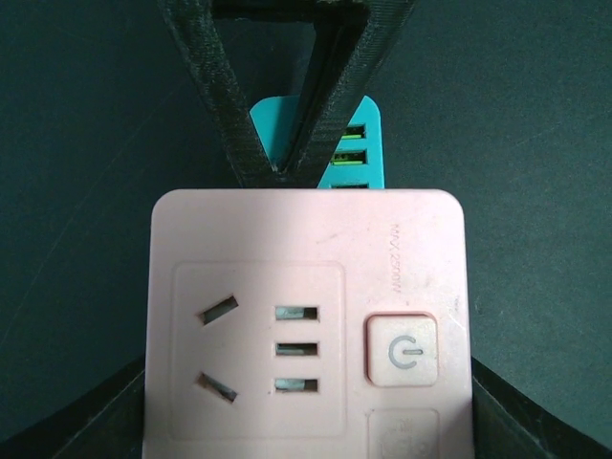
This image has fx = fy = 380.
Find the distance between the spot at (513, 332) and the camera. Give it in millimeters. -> The spot at (513, 332) sits about 151 mm away.
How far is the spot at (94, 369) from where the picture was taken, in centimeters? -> It's roughly 16.1 cm from the lens.
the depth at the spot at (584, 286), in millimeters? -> The depth is 150 mm.
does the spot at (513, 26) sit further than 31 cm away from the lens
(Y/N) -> N.
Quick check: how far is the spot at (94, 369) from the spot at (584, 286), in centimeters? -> Estimated: 20.8 cm.
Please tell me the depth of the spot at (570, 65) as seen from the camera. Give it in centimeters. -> Roughly 16.1 cm.
